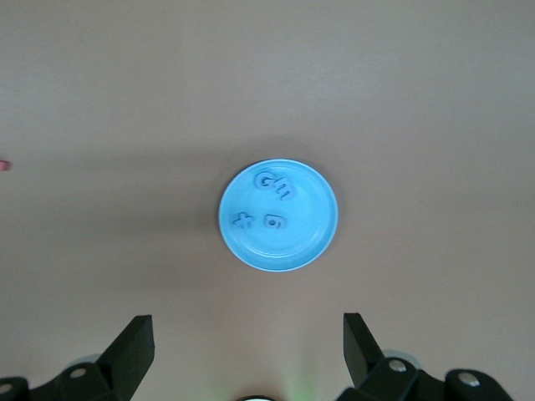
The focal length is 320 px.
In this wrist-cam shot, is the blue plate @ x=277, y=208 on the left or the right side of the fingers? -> Right
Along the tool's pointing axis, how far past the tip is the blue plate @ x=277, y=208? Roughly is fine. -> 40 centimeters
